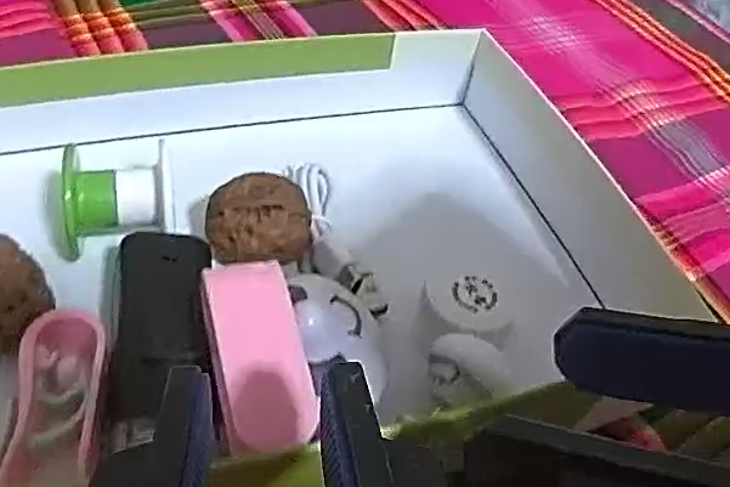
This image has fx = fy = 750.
[INFO] object width the pink case seen at (x=265, y=389): 2 cm
[INFO] camera-to-pink case seen at (x=265, y=389) distance: 15 cm
